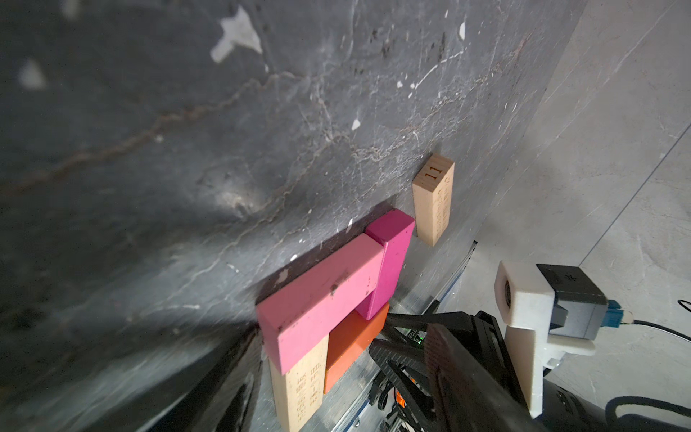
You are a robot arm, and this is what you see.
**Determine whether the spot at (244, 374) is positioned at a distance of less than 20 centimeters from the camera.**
yes

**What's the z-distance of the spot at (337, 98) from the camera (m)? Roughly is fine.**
Depth: 0.08 meters.

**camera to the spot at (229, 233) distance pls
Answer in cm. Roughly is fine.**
Roughly 7 centimeters from the viewpoint.

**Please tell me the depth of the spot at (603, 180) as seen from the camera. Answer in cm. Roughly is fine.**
I'd estimate 42 centimeters.

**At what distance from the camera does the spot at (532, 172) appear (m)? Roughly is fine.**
Somewhere near 0.48 meters.

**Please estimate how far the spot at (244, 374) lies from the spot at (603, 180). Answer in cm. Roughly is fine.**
60 centimeters

